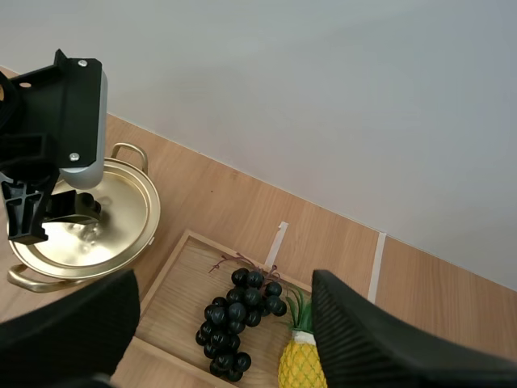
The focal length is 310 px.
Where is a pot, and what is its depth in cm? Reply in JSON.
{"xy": [79, 254], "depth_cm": 36.1}
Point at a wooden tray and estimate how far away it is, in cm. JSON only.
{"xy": [183, 288], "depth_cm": 42.3}
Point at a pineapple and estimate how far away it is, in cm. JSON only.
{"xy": [300, 371], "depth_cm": 34.5}
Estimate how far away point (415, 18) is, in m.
0.271
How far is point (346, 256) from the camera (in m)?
0.502
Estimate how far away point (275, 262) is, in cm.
47.5
